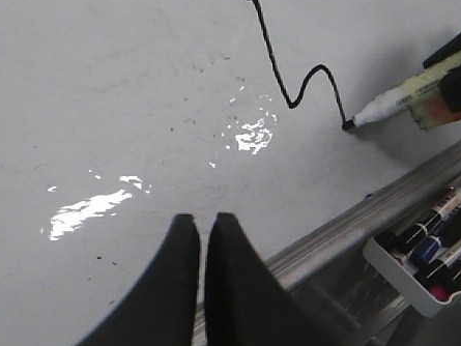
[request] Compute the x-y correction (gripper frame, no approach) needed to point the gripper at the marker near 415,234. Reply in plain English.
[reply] Aligning the claw with the marker near 415,234 in the gripper frame takes 21.0 centimetres to the right and 22.2 centimetres down.
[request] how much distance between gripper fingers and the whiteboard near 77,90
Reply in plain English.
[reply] The separation between the fingertips and the whiteboard measures 14.0 centimetres.
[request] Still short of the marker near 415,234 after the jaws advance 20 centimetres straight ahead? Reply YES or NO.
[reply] YES
